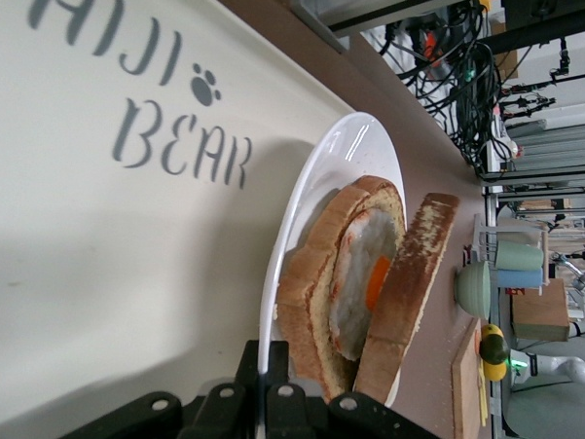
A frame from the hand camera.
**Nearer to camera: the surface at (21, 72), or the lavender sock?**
I'd need a view that shows the lavender sock, and this one doesn't.

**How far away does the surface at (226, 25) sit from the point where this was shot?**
0.197 metres

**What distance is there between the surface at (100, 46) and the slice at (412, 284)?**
0.157 metres

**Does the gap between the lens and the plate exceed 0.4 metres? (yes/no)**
No

